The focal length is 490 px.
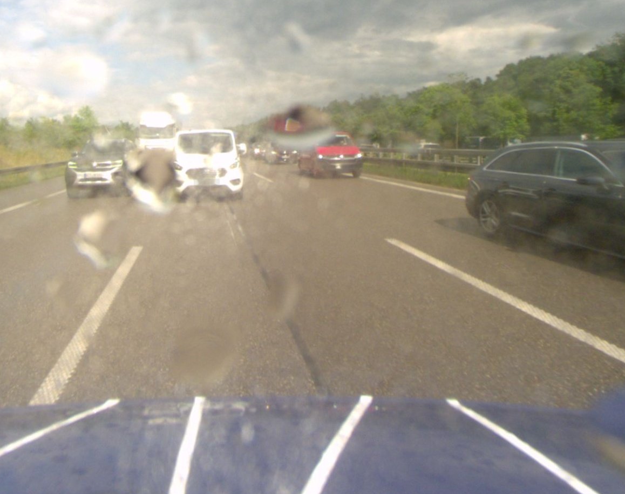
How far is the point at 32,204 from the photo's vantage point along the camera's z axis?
1308cm

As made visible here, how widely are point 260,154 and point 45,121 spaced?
1125 inches

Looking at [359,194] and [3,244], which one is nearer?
[3,244]

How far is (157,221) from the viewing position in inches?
407

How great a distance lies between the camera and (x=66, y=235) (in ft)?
28.8

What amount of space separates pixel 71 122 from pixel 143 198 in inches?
2569

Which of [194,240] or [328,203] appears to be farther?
[328,203]

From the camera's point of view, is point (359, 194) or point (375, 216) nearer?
point (375, 216)

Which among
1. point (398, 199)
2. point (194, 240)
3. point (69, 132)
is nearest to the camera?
point (194, 240)

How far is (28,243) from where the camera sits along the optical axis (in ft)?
25.8

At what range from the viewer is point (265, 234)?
8.95m

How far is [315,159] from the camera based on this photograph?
20547 mm

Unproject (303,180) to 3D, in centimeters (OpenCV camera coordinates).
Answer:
(-51, -284, 2124)

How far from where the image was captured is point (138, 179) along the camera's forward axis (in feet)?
55.5

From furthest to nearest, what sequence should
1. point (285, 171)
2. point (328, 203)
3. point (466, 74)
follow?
point (466, 74)
point (285, 171)
point (328, 203)

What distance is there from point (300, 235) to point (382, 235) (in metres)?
1.39

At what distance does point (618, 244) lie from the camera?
607 cm

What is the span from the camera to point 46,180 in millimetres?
22707

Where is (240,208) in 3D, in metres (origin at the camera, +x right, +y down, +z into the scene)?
(-1.87, -0.97, 12.54)

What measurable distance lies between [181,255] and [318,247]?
2.18 meters

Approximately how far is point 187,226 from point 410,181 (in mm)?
11049

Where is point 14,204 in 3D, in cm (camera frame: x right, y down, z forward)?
(-878, -110, 1308)

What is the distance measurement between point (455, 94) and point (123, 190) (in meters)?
78.4
